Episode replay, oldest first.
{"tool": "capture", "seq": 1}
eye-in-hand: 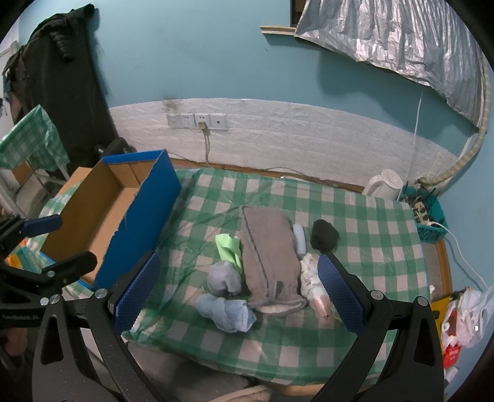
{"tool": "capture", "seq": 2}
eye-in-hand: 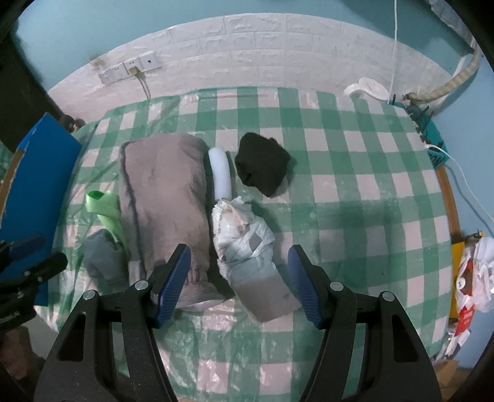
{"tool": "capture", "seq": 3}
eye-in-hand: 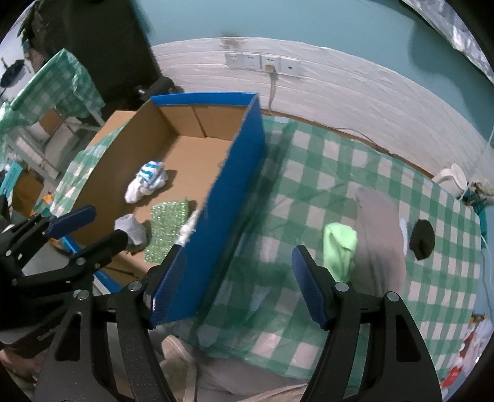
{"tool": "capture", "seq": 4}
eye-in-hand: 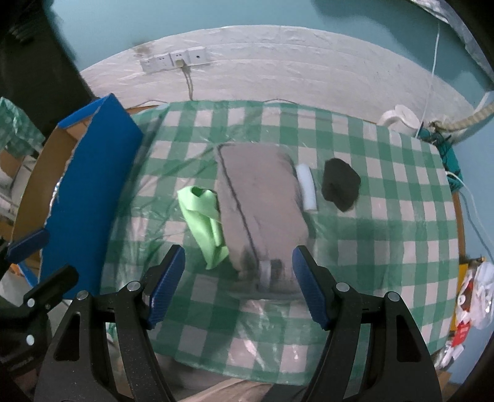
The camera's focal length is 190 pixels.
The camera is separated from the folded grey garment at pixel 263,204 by 21 cm.
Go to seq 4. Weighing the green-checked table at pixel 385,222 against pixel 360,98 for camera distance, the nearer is the green-checked table at pixel 385,222.
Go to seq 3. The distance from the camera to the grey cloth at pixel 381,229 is 22 cm.
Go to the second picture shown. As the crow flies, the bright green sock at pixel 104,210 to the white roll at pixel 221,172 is 14 cm.
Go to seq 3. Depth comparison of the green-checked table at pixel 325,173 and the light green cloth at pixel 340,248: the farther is the green-checked table.
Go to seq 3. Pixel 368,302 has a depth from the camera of 6 cm.
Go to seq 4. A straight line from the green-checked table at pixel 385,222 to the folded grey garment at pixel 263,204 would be 19 cm long.
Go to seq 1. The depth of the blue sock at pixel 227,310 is 23 cm.
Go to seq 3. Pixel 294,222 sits 27 cm from the camera.
